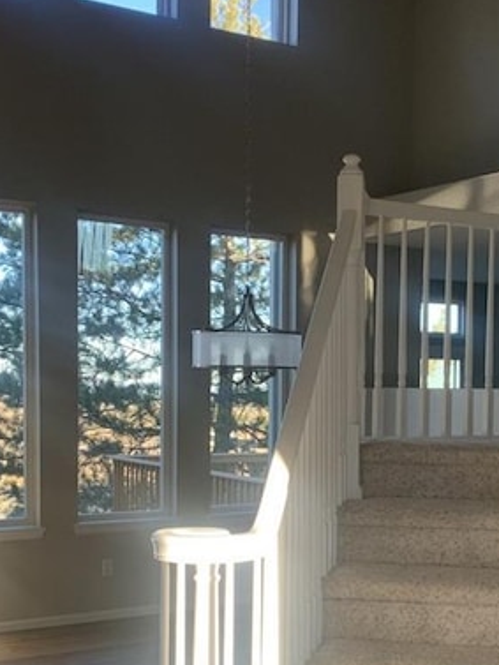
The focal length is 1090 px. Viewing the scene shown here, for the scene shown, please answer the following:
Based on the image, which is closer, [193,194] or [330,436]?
[330,436]

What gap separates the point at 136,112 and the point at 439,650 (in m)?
5.44

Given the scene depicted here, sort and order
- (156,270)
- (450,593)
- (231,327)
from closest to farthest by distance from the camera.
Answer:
(450,593)
(231,327)
(156,270)

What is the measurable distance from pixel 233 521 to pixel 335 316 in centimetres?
475

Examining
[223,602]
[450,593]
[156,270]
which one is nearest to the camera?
[223,602]

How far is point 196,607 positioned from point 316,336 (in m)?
1.16

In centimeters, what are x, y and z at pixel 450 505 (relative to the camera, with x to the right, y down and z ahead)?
(73, 62, 386)

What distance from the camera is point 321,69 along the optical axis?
874 centimetres

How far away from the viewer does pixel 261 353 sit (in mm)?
5330

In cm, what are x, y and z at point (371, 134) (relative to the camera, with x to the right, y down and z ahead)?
(99, -158, 895)

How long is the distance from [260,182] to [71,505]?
2763 millimetres

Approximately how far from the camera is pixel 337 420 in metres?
3.77

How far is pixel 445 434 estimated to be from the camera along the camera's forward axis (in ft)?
15.1

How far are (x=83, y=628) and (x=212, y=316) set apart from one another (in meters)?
2.40

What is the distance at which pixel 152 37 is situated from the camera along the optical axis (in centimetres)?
797

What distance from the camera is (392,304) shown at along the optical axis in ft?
29.1

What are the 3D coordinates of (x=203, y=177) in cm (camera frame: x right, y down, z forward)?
(-32, -110, 808)

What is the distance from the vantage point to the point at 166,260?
7935 mm

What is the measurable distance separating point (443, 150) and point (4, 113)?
11.4 feet

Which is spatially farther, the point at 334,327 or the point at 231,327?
the point at 231,327

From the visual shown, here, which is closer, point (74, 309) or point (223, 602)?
point (223, 602)

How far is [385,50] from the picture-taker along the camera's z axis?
912 cm

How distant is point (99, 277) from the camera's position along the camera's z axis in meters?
7.67
